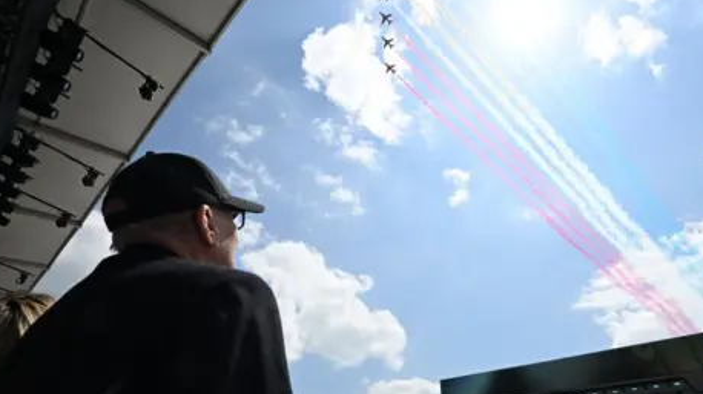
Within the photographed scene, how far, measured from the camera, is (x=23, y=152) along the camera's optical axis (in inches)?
350

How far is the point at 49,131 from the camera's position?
8867 millimetres

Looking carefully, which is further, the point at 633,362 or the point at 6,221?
the point at 633,362

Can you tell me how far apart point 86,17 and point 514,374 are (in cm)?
1891

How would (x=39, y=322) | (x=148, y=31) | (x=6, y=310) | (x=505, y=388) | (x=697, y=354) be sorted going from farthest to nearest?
(x=505, y=388), (x=697, y=354), (x=148, y=31), (x=6, y=310), (x=39, y=322)

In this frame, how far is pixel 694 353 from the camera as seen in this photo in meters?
15.8

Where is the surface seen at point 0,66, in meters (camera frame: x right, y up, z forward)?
(-4.79, 1.80, 7.18)

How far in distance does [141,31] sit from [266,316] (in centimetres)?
760

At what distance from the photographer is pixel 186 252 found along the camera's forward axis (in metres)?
1.34

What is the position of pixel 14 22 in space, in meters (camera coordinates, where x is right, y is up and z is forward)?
(-4.28, 2.24, 6.65)

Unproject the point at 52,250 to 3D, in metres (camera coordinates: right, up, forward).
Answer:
(-7.19, -1.29, 12.70)

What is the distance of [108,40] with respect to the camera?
764 cm

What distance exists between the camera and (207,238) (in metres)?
1.39

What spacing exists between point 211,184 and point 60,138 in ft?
29.4

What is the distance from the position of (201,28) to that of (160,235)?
680 centimetres

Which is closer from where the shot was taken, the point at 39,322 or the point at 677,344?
the point at 39,322

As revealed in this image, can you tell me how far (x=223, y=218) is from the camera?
4.90 ft

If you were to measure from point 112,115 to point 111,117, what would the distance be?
50 mm

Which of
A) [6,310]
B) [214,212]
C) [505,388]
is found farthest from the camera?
[505,388]

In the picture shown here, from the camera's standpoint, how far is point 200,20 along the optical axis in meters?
7.32

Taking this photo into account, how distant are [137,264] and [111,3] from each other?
721cm

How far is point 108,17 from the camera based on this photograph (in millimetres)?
7324

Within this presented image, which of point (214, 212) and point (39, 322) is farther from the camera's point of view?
point (214, 212)
